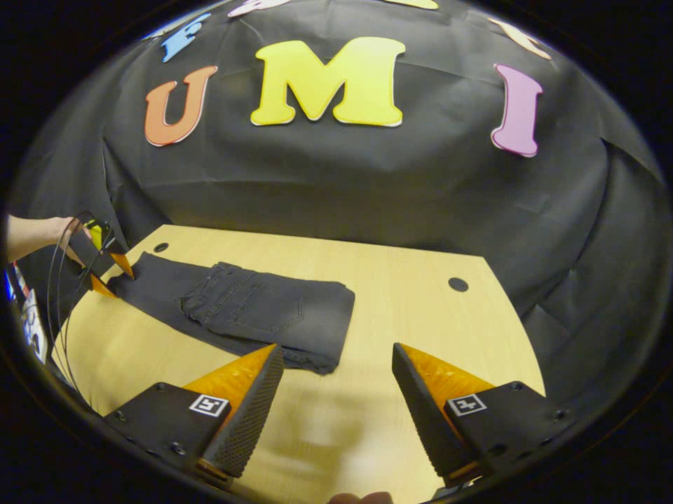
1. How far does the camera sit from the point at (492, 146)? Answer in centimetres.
Maybe 40.1 centimetres.
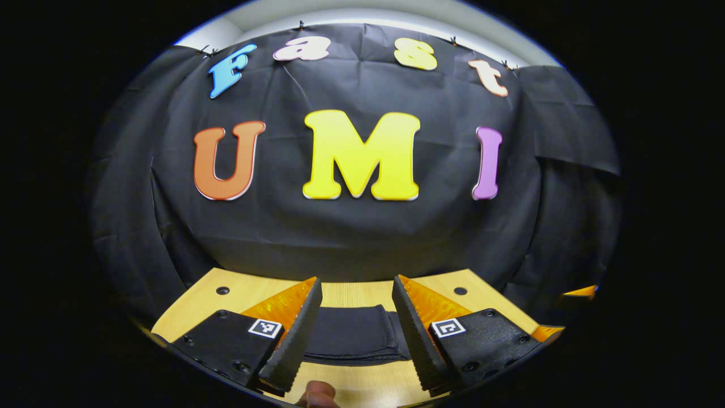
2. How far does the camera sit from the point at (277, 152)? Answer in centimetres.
Maybe 44.6 centimetres.
